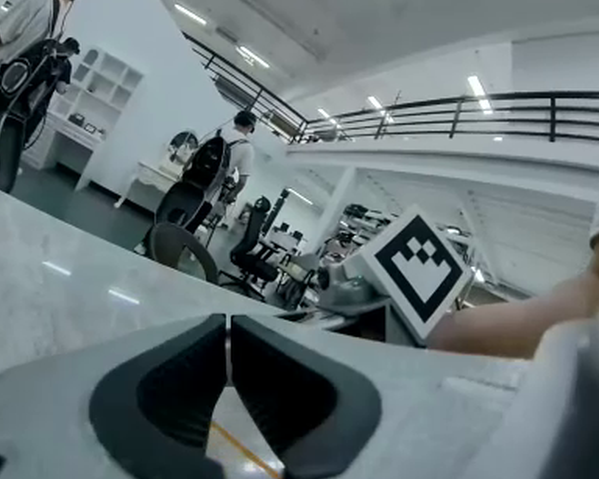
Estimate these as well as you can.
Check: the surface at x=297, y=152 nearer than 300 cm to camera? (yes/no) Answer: no
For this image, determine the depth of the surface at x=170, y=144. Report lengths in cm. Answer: 287.7 cm
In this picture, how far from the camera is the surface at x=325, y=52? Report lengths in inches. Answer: 180.2 in
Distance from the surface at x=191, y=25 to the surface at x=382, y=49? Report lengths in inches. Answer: 164.5 in
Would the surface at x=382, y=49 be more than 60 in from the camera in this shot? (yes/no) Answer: yes
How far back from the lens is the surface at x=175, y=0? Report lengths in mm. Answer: 3141 mm
